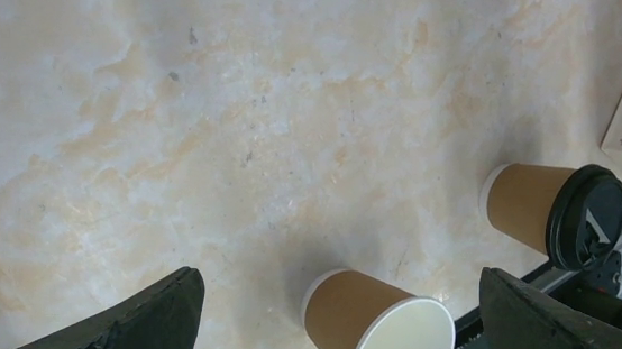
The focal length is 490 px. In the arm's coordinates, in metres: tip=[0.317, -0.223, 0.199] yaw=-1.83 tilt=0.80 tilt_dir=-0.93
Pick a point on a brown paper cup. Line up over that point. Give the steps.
Brown paper cup: pixel (382, 333)
Where the gripper would land: (176, 176)
Gap right in the picture ≈ 0.093 m
Gap up in the picture ≈ -0.093 m
Picture right, in the arm's axes = (cos(yaw), sin(yaw)) = (cos(-1.83), sin(-1.83)) = (-0.256, -0.967)
Picture up, in the arm's axes = (-sin(yaw), cos(yaw)) = (0.967, -0.256)
Move = gap right * picture right + gap up * picture up = 0.093 * (-0.256, -0.967) + (-0.093) * (0.967, -0.256) = (-0.114, -0.066) m
New position = tip + move = (0.317, -0.223) + (-0.114, -0.066) = (0.203, -0.289) m
Length of the move = sqrt((-0.114)^2 + (-0.066)^2) = 0.132 m
Already lined up (within 0.02 m)? 0.132 >= 0.02, so no
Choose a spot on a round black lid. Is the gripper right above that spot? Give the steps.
Round black lid: pixel (587, 213)
Where the gripper would land: (176, 176)
Gap right in the picture ≈ 0.286 m
Gap up in the picture ≈ -0.042 m
Picture right, in the arm's axes = (cos(yaw), sin(yaw)) = (cos(-1.83), sin(-1.83)) = (-0.256, -0.967)
Picture up, in the arm's axes = (-sin(yaw), cos(yaw)) = (0.967, -0.256)
Move = gap right * picture right + gap up * picture up = 0.286 * (-0.256, -0.967) + (-0.042) * (0.967, -0.256) = (-0.114, -0.266) m
New position = tip + move = (0.317, -0.223) + (-0.114, -0.266) = (0.203, -0.489) m
Length of the move = sqrt((-0.114)^2 + (-0.266)^2) = 0.289 m
Lined up (within 0.02 m)? 0.289 >= 0.02, so no
